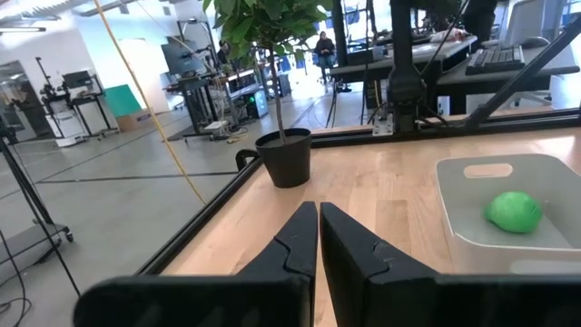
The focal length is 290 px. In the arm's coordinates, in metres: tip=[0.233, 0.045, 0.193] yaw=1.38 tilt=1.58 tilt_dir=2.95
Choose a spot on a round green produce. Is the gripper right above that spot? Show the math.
Round green produce: at (513, 212)
Spot straight below the gripper: below the image
Offset right in the image ≈ 0.228 m
Offset up in the image ≈ 0.216 m
Image right, in the arm's axes = (cos(yaw), sin(yaw)) = (cos(1.38), sin(1.38)) = (0.190, 0.982)
Image up, in the arm's axes = (-sin(yaw), cos(yaw)) = (-0.982, 0.190)
Move = offset right * image right + offset up * image up = 0.228 * (0.190, 0.982) + 0.216 * (-0.982, 0.190) = (-0.169, 0.265) m
Goal = tip + move = (0.233, 0.045) + (-0.169, 0.265) = (0.064, 0.310) m
Length of the move = sqrt((-0.169)^2 + 0.265^2) = 0.314 m
Lined up (within 0.02 m)? 0.314 >= 0.02, so no
